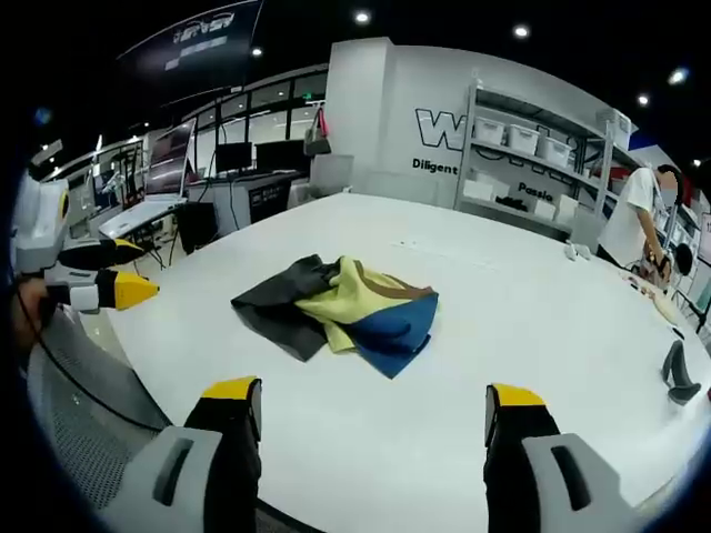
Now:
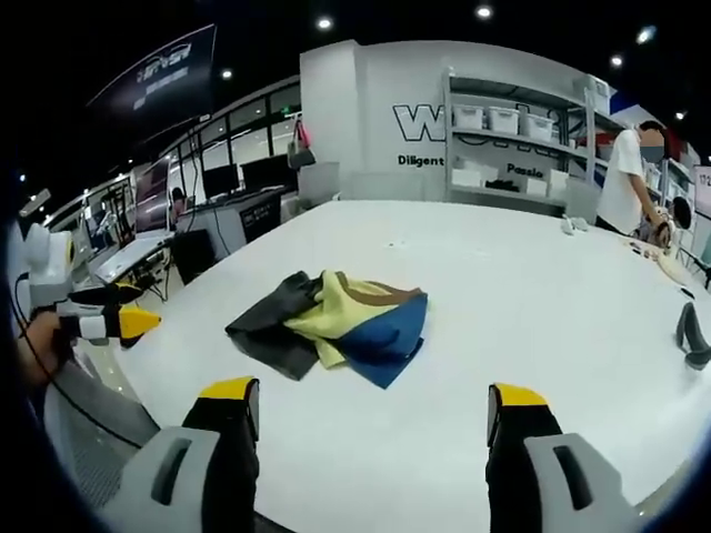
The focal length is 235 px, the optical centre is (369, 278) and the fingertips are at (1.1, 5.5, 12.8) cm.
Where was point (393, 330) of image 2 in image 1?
[405, 323]
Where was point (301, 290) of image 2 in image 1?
[316, 272]
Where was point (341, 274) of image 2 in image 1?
[358, 263]
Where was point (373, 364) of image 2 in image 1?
[382, 354]
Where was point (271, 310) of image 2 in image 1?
[282, 288]
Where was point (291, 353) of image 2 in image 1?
[299, 333]
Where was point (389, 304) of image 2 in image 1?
[402, 298]
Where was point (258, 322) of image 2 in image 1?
[267, 298]
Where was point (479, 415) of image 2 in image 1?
[477, 415]
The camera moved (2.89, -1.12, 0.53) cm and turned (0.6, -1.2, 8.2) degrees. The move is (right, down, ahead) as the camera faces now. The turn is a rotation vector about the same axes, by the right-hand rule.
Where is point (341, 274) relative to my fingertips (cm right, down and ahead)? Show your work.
In image 1: (358, 263)
Lens distortion: small
Corrected for the turn = (358, 263) rotated by (-0.6, 1.2, -8.2) degrees = (361, 267)
Parallax in x = 361 - 341 = 20 px
Pixels from centre = 361 - 369 = -8 px
Depth = (focal length * move right - pixels from centre * move ahead) / parallax = (235 * 2.89 - (-8) * 0.53) / 20 = (679.15 - (-4.24)) / 20 = 683.39 / 20 = 34.2 cm
Right of the camera = (x - centre x) * depth / focal length = (341 - 369) * 34.2 / 235 = -4.1 cm
Down from the camera = (y - centre y) * depth / focal length = (274 - 278) * 34.2 / 235 = -0.6 cm
From the fingertips = (right, down, depth) - fingertips = (-4.1, -0.6, 34.2) - (1.1, 5.5, 12.8) = (-5.2, -6.1, 21.4) cm
Would closing now pinch that exact spot? no
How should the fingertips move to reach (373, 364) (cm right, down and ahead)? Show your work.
In image 1: (382, 354)
Lens distortion: small
Corrected for the turn = (382, 354) rotated by (-0.6, 1.2, -8.2) degrees = (398, 354)
Parallax in x = 398 - 373 = 25 px
Pixels from centre = 398 - 369 = 29 px
Depth = (focal length * move right - pixels from centre * move ahead) / parallax = (235 * 2.89 - 29 * 0.53) / 25 = (679.15 - 15.37) / 25 = 663.78 / 25 = 26.6 cm
Right of the camera ≈ 0.5 cm
Down from the camera ≈ 10.3 cm
From the fingertips = (right, down, depth) - fingertips = (0.5, 10.3, 26.6) - (1.1, 5.5, 12.8) = (-0.6, 4.8, 13.8) cm
Would closing now pinch that exact spot? no
